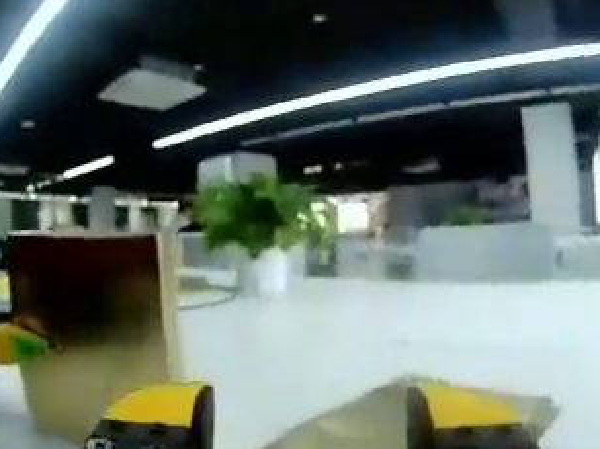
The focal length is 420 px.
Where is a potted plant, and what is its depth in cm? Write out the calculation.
Position in the image: (264, 215)
Edges: (210, 187), (288, 249)
Size in pixels = sqrt((288 - 210)^2 + (249 - 187)^2) = 100 px
Actual size ≈ 25.1 cm
Distance = focal length * actual size / size in pixels = 420 * 25.1 / 100 = 105.4 cm
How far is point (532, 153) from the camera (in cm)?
536.2
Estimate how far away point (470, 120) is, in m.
5.673
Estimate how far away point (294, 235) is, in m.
1.019
